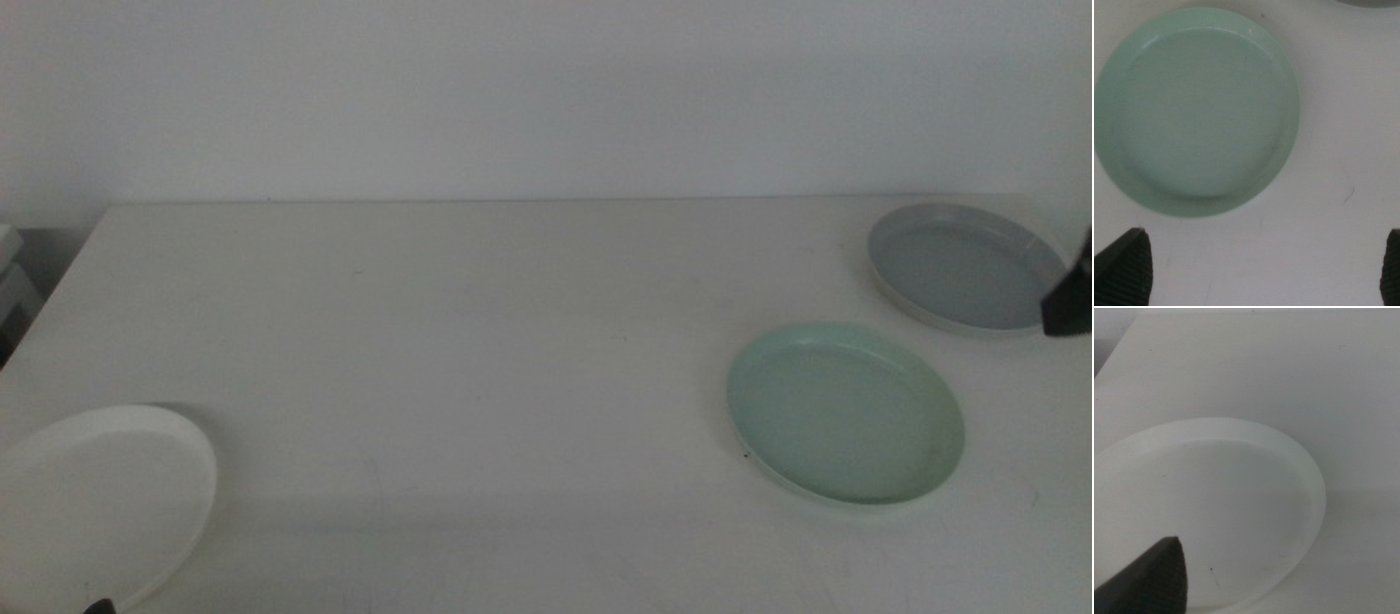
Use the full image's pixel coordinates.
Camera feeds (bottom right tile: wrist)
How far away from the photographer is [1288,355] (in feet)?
1.58

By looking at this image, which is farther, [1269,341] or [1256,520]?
[1269,341]

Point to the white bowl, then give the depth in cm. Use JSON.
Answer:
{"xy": [1191, 512], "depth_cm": 28.9}

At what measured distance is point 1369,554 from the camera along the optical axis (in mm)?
244

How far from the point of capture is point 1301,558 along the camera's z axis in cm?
24.2

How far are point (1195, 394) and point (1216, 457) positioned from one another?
0.389ft

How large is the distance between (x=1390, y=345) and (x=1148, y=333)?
1.104ft

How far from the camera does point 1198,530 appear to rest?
0.903 feet

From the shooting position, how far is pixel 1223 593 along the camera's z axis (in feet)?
0.77

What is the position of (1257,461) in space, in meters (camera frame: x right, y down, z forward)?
(0.009, 0.000, 0.325)

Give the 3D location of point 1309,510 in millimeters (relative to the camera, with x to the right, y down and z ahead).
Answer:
(45, 36, 277)

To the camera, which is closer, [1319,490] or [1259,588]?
[1259,588]

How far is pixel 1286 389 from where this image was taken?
16.47 inches

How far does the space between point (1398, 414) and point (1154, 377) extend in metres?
0.28

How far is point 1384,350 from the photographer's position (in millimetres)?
467

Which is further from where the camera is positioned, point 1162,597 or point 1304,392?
point 1304,392

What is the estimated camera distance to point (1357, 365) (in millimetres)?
445

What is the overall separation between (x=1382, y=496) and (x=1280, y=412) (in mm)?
145
